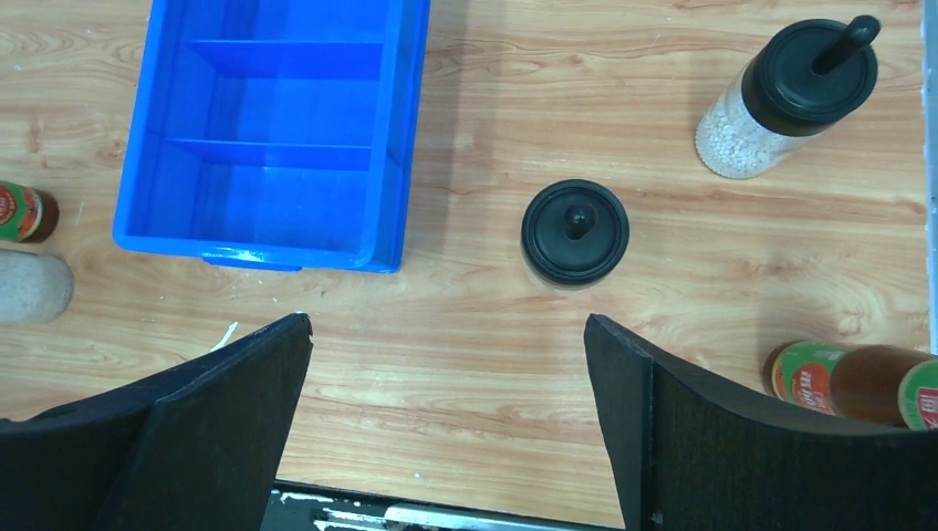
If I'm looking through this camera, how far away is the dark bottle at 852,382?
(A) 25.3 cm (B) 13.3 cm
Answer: A
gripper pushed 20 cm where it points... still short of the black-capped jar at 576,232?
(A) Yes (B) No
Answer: B
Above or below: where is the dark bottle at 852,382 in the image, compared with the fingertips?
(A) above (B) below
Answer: B
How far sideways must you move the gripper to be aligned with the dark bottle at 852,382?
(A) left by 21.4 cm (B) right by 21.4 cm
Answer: B
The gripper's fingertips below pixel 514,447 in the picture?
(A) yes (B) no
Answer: B
